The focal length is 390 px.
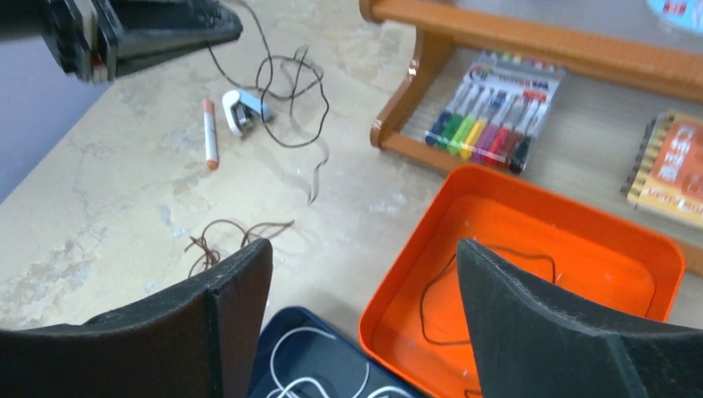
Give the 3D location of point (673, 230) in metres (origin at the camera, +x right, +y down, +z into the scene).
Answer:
(0.271, 0.026, 0.310)

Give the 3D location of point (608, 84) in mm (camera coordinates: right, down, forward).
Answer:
(273, -122, 397)

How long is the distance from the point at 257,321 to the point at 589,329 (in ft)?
0.33

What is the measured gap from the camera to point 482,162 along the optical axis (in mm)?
372

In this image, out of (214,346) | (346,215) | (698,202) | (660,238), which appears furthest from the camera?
(346,215)

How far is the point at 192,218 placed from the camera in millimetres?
475

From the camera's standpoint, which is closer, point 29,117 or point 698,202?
point 698,202

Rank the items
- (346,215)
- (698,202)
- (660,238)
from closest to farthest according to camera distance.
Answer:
(660,238) < (698,202) < (346,215)

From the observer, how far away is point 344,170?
0.45 metres

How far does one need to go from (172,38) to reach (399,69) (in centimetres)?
32.7

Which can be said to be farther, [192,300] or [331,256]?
[331,256]

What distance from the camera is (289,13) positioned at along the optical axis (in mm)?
622

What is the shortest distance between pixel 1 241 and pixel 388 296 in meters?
0.56

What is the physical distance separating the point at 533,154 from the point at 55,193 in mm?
637

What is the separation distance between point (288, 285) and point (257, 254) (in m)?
0.28

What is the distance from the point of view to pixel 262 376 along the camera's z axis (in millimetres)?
354

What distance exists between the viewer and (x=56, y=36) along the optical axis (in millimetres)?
201

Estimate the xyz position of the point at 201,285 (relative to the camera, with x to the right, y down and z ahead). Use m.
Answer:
(-0.038, 0.022, 0.098)

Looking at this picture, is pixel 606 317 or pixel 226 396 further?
pixel 226 396

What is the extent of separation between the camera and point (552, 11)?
270 millimetres

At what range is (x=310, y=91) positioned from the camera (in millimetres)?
524

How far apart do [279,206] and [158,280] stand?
16.2cm

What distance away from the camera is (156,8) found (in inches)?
8.92
